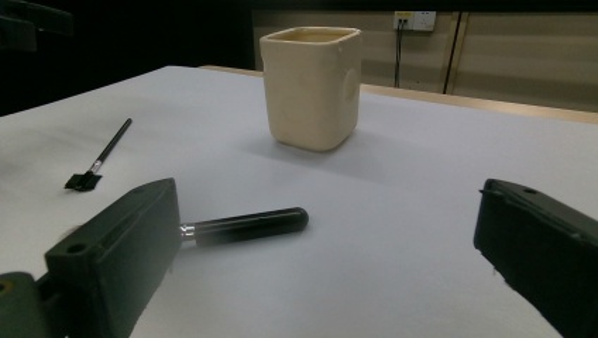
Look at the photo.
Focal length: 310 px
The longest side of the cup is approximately 0.13 meters.
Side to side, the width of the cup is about 0.10 meters.
